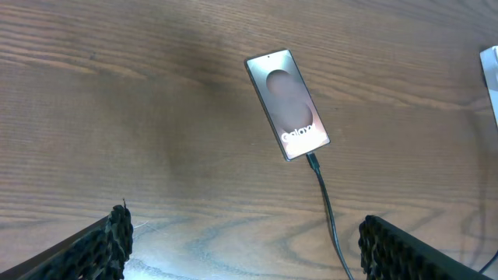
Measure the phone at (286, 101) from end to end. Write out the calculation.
Physical span ≈ 16.1 cm
Edge pixels: (266, 53), (308, 152)
Span in pixels = √((308 − 266)² + (152 − 53)²) = 108 px
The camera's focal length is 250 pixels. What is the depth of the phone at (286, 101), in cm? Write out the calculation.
Distance = focal length × physical span ÷ span in pixels = 250 × 16.1 ÷ 108 = 37.3 cm
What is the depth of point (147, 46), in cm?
34.6
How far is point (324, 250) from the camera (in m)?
0.349
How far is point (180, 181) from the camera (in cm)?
32.0
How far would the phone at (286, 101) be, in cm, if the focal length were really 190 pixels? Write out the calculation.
Distance = focal length × physical span ÷ span in pixels = 190 × 16.1 ÷ 108 = 28.3 cm
